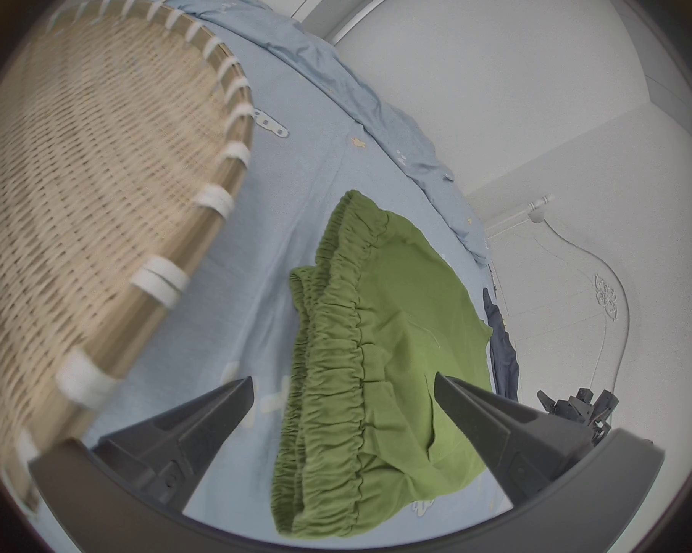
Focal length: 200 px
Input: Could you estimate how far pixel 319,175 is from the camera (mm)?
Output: roughly 201 mm
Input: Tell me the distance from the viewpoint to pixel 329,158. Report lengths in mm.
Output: roughly 231 mm
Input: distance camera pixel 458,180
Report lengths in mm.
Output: roughly 1425 mm
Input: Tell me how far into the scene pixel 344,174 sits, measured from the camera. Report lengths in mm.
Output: roughly 241 mm
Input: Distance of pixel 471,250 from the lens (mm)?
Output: roughly 690 mm
